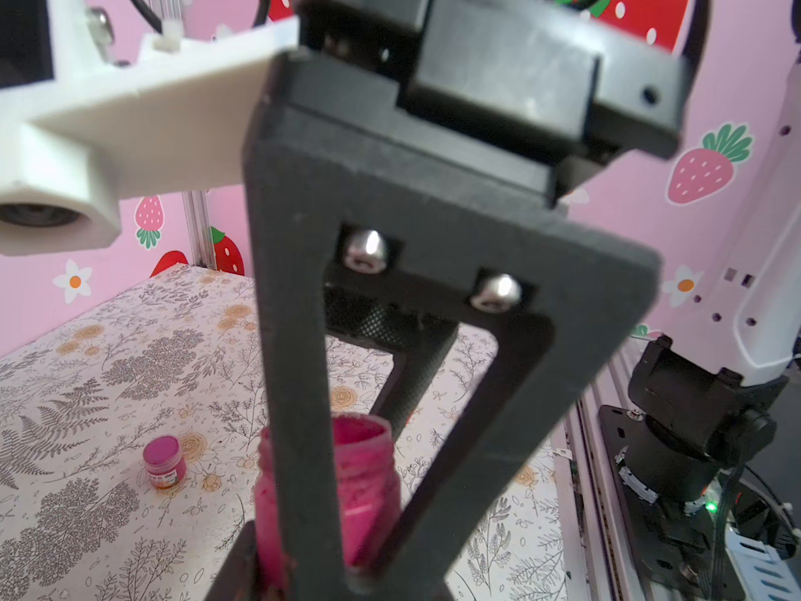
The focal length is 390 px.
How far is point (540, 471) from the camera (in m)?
0.387
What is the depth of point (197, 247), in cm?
82.0
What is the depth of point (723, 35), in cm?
43.7
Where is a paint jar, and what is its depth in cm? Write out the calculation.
Pixel: (163, 458)
Endpoints: (157, 438), (171, 486)
Span in the image = sqrt((171 - 157)^2 + (486 - 438)^2) = 50 px
Actual span: about 4.3 cm
Distance = focal length * actual span / span in the image = 390 * 4.3 / 50 = 33.5 cm
